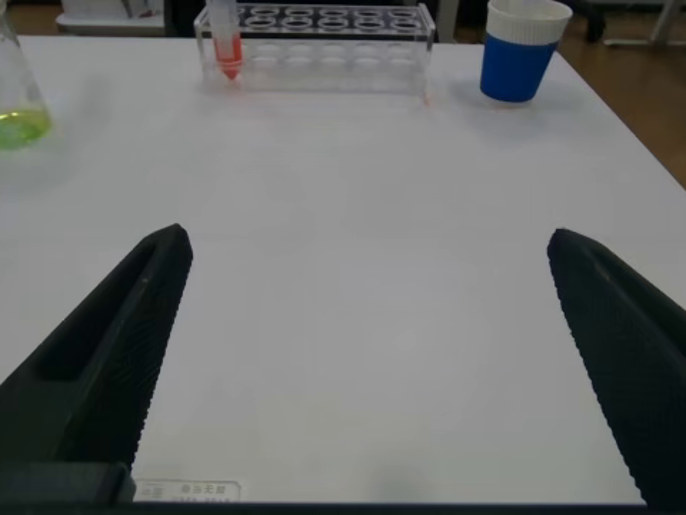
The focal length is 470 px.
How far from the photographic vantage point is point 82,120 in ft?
1.485

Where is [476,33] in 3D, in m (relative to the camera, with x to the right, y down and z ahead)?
(0.812, -1.360, 2.834)

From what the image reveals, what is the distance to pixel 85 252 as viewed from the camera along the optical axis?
1.051 ft

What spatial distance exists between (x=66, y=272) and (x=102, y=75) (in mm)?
329

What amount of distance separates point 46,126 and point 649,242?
20.71 inches

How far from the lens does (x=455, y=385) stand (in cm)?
25.4

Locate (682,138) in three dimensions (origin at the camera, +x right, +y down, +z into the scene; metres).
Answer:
(1.398, -0.491, 1.920)

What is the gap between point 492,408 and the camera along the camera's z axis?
0.245 m

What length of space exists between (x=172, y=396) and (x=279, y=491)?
0.077 metres

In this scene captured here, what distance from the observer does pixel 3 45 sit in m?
0.370

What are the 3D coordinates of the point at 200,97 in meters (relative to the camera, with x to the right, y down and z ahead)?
(-0.152, -0.171, 0.495)

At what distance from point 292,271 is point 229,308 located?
4.9 centimetres

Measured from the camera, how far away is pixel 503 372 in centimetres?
26.1

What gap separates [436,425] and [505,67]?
0.374m

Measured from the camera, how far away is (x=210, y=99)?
49.2cm

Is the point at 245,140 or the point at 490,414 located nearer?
the point at 490,414

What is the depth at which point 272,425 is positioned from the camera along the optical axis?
234 millimetres

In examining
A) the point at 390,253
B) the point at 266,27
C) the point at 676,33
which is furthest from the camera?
the point at 676,33

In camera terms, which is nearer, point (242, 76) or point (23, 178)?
point (23, 178)

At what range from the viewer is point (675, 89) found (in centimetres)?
226.5

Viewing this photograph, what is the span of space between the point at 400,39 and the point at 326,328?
13.48 inches

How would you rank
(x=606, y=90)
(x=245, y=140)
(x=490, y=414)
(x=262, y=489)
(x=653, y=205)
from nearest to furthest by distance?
(x=262, y=489)
(x=490, y=414)
(x=653, y=205)
(x=245, y=140)
(x=606, y=90)

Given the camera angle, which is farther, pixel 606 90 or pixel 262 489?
pixel 606 90
